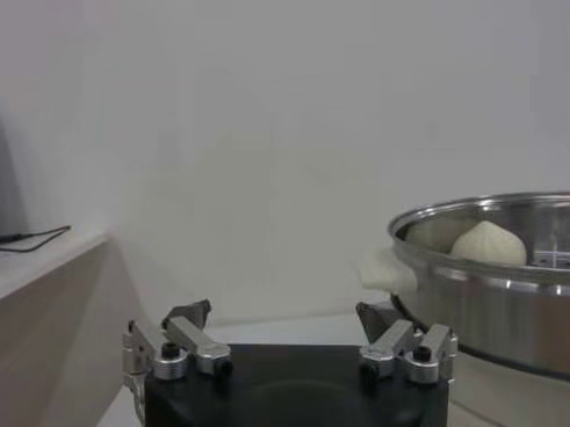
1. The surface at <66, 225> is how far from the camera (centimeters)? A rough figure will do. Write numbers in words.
Sixty-nine centimetres
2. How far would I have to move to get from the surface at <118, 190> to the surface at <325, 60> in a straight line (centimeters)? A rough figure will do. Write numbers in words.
Forty-three centimetres
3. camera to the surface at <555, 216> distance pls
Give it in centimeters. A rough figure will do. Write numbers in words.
Forty-five centimetres
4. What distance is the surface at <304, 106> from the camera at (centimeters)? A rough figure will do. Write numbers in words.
Sixty-five centimetres
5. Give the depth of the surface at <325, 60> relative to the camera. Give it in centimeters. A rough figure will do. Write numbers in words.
Sixty-three centimetres
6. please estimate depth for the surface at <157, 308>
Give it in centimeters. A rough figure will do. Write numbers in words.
Seventy-one centimetres
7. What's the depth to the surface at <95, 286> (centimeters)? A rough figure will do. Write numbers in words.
Seventy-one centimetres
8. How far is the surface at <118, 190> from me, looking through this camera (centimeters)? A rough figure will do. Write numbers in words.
Sixty-eight centimetres
